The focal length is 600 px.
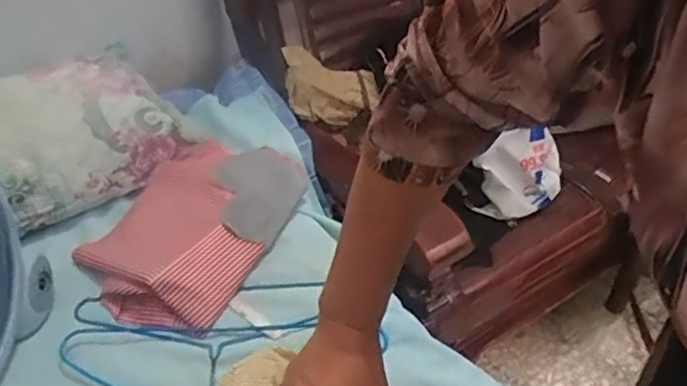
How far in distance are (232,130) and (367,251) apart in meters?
0.651

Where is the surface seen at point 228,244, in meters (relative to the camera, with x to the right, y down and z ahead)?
(-0.160, 0.072, 0.845)

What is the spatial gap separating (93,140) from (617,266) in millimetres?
1234

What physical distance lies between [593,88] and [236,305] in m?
0.596

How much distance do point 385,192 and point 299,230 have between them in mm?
436

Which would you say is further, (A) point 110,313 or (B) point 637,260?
(B) point 637,260

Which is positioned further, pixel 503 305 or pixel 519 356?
pixel 519 356

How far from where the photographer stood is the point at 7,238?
0.771m

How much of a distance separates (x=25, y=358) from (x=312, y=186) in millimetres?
497

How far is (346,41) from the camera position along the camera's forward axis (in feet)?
4.690

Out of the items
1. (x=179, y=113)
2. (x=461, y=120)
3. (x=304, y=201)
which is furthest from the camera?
(x=179, y=113)

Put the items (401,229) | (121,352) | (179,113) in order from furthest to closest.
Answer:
(179,113) > (121,352) > (401,229)

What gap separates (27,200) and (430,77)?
68.6 centimetres

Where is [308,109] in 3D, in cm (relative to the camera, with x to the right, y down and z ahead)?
(-7.2, -17.0, 123.2)

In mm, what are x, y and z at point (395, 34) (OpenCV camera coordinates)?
(133, -405, 1539)

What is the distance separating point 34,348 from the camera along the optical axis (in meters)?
0.753

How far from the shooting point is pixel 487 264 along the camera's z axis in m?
1.202

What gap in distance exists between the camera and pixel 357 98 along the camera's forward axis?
4.269 feet

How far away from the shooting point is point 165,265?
2.572 feet

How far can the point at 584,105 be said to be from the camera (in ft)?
1.082

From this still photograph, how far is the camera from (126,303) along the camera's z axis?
78.6 centimetres

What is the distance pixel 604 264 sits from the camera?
1393 mm

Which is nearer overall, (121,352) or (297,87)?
(121,352)
